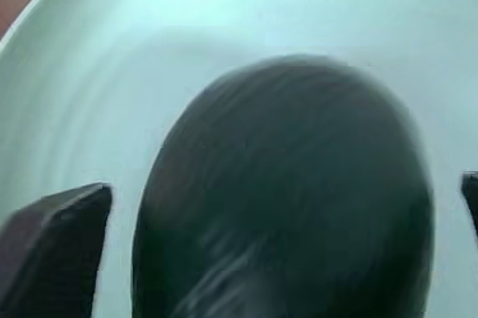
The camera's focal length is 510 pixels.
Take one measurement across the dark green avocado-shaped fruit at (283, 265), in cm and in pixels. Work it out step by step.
Actual size ~ 5.5 cm
Endpoints: (133, 265), (431, 265)
Size in the image = 431 - 133 = 298 px
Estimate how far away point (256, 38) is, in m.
0.15
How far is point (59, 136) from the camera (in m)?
0.14
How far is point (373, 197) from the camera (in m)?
0.09
